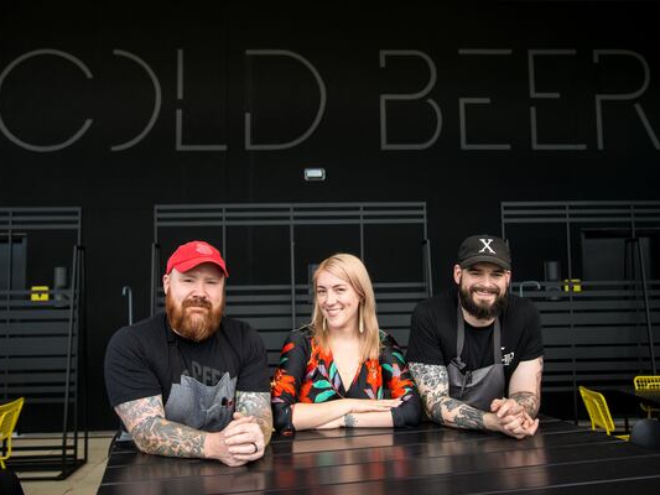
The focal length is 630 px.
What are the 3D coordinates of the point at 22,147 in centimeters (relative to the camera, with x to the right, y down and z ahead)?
(-319, -104, 657)

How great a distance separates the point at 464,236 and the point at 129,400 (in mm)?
5273

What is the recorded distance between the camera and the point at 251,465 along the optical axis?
1.74 meters

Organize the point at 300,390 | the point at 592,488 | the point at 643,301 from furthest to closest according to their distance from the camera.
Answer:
the point at 643,301, the point at 300,390, the point at 592,488

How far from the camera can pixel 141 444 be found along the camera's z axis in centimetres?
192

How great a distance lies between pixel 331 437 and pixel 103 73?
5.75 metres

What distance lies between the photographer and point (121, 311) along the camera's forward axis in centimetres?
646

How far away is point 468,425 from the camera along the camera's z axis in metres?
2.19

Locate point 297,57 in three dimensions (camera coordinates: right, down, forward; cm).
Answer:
(-35, -207, 685)

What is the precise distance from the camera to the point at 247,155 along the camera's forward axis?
22.2 feet

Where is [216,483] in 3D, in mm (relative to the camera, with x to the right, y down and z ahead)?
(-283, 586, 1567)

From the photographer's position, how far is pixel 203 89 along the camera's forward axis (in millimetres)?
6767

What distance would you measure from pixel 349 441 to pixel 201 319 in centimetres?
64

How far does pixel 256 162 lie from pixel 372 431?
16.1 feet

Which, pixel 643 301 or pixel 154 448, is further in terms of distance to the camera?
pixel 643 301

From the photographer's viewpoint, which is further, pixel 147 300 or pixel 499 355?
pixel 147 300

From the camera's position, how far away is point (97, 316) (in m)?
6.46

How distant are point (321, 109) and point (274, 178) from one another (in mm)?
921

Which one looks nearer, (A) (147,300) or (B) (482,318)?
(B) (482,318)

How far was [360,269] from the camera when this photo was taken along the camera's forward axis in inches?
101

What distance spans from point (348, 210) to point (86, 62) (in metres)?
3.20

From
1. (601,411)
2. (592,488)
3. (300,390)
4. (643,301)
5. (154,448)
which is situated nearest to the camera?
(592,488)

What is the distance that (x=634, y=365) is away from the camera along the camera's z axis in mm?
5898
